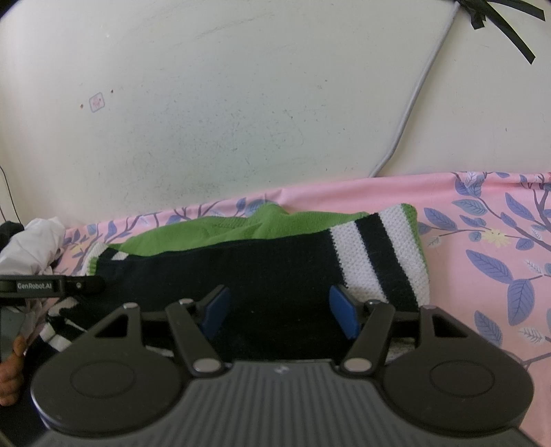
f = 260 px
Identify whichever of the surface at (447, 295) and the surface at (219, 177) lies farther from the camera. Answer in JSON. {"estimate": "surface at (219, 177)"}
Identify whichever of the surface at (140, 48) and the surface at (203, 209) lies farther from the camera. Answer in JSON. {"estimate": "surface at (203, 209)"}
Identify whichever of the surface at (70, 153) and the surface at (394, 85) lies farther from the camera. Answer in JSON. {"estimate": "surface at (70, 153)"}
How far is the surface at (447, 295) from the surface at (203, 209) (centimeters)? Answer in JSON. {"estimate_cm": 34.8}
